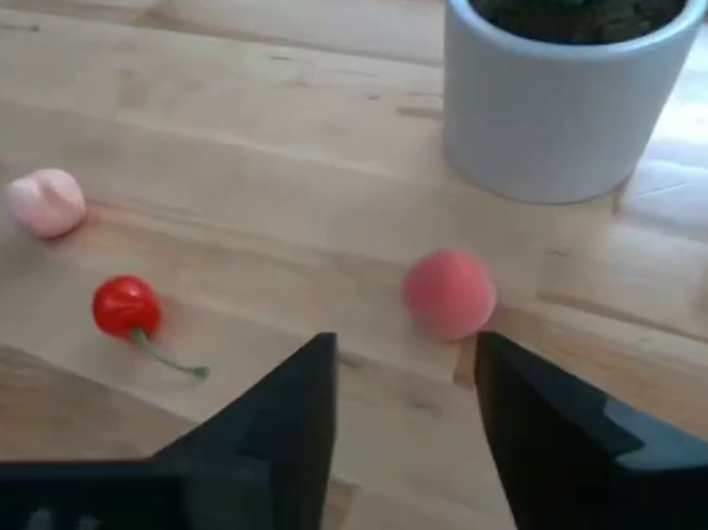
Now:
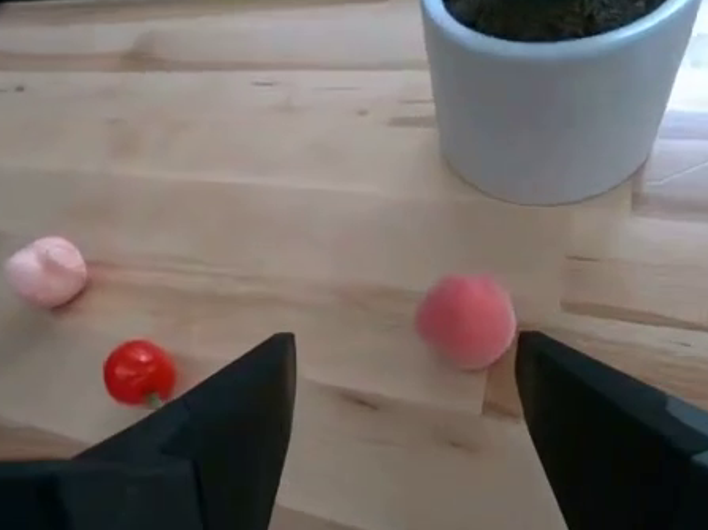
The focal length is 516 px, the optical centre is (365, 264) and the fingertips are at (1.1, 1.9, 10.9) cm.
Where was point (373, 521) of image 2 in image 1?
[341, 468]
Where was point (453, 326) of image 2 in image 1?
[436, 300]
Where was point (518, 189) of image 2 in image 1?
[512, 183]
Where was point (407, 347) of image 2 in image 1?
[390, 314]
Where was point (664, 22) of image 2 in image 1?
[665, 41]
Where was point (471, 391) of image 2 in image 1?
[444, 360]
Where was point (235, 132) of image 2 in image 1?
[246, 98]
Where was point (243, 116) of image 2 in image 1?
[256, 85]
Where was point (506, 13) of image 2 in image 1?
[524, 15]
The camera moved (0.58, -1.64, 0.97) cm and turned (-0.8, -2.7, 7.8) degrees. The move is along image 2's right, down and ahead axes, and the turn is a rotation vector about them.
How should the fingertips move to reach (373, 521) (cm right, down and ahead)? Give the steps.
Match in image 1: (341, 468)
Lens distortion: small
With the camera's turn undone = (341, 468) rotated by (0.8, 2.7, -7.8) degrees = (393, 459)
Disparity in y = 459 − 521 = -62 px
Pixels from centre = 459 − 264 = 195 px
Depth = (focal length × move down − pixels from centre × move ahead) ÷ disparity = (516 × (-1.64) − 195 × 0.97) ÷ (-62) = (-846.24 − 189.15) ÷ (-62) = -1035.39 ÷ (-62) = 16.7 cm
Right of the camera = (x − centre x) × depth ÷ focal length = (373 − 365) × 16.7 ÷ 516 = 0.3 cm
Down from the camera = (y − centre y) × depth ÷ focal length = (521 − 264) × 16.7 ÷ 516 = 8.3 cm
Offset = (right, down, depth) − fingertips = (0.3, 8.3, 16.7) − (1.1, 1.9, 10.9) = (-0.8, 6.4, 5.8) cm
Between the fingers? no
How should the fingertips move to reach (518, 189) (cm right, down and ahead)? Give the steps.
Match in image 1: (512, 183)
Lens distortion: small
With the camera's turn undone = (512, 183) rotated by (0.8, 2.7, -7.8) degrees = (526, 153)
Disparity in y = 153 − 189 = -36 px
Pixels from centre = 153 − 264 = -111 px
Depth = (focal length × move down − pixels from centre × move ahead) ÷ disparity = (516 × (-1.64) − (-111) × 0.97) ÷ (-36) = (-846.24 − (-107.67)) ÷ (-36) = -738.57 ÷ (-36) = 20.5 cm
Right of the camera = (x − centre x) × depth ÷ focal length = (518 − 365) × 20.5 ÷ 516 = 6.1 cm
Down from the camera = (y − centre y) × depth ÷ focal length = (189 − 264) × 20.5 ÷ 516 = -3.0 cm
Offset = (right, down, depth) − fingertips = (6.1, -3.0, 20.5) − (1.1, 1.9, 10.9) = (5.0, -4.9, 9.6) cm
Between the fingers? no
